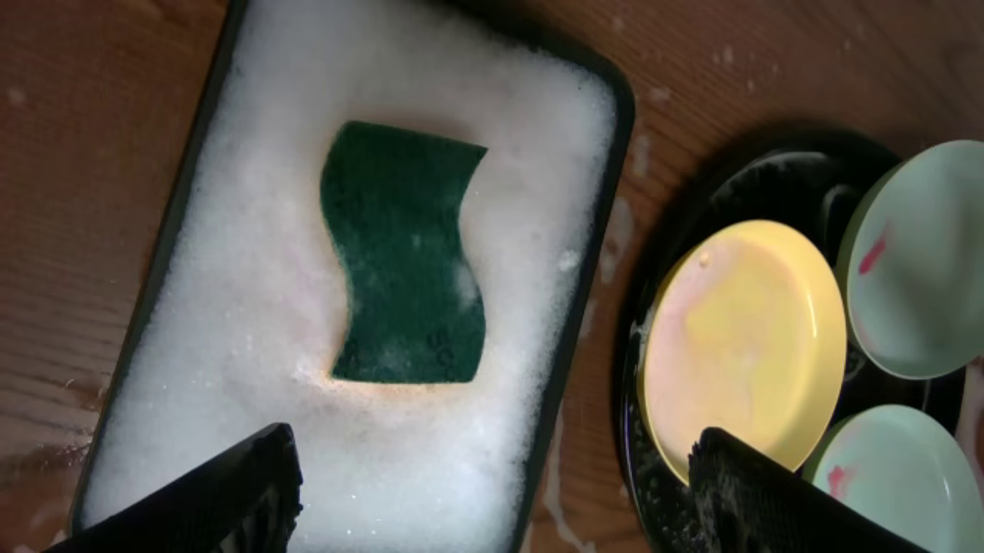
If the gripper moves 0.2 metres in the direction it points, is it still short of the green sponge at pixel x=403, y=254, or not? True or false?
false
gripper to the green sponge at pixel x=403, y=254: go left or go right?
left
